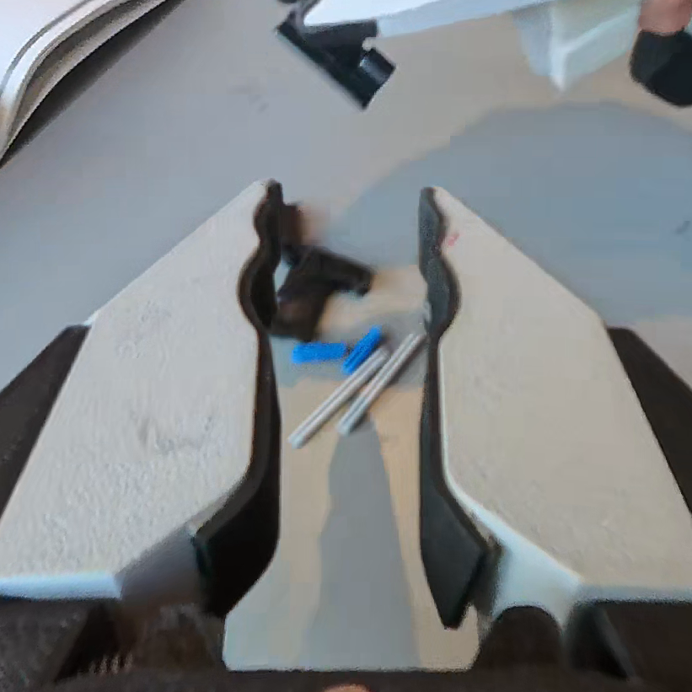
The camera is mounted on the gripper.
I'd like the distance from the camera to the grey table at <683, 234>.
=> 24.6 centimeters.
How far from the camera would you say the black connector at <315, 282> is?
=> That's 22.1 centimeters.
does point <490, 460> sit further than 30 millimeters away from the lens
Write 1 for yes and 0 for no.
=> 1
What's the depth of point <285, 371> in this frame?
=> Somewhere near 21.5 centimeters.
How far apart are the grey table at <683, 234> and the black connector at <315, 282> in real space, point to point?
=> It comes to 13.9 centimeters.
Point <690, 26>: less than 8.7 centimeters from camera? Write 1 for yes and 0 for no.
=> 0
